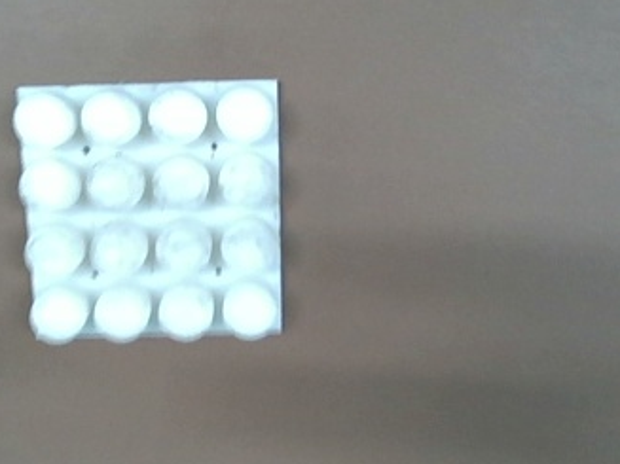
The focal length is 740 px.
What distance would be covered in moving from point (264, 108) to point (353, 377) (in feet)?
0.49

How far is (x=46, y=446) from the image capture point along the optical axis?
38.5 cm

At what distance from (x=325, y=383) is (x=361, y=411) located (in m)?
0.03

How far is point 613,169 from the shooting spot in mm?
383

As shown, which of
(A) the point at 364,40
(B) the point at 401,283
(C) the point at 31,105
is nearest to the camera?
(C) the point at 31,105

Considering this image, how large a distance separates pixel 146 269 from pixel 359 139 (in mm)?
126

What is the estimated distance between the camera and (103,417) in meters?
0.39

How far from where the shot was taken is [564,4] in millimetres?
366

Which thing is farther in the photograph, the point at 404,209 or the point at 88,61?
the point at 404,209

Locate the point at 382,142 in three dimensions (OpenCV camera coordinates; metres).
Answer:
(0.035, -0.044, 0.371)

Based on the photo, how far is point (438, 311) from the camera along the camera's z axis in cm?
39.0

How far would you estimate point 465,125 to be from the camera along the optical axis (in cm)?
37.3

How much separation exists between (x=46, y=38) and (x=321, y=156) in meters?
0.15

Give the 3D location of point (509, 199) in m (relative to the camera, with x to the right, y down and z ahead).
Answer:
(0.099, -0.016, 0.382)

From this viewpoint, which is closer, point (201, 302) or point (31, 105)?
point (31, 105)

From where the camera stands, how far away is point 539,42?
14.50 inches

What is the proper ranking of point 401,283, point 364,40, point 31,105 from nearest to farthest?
point 31,105, point 364,40, point 401,283

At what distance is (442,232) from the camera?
382 mm

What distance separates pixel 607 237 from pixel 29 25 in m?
0.31

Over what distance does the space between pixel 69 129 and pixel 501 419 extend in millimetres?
271

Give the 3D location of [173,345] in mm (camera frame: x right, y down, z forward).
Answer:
(-72, 60, 382)

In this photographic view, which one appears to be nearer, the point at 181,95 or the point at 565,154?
the point at 181,95

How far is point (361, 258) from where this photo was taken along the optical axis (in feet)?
1.25
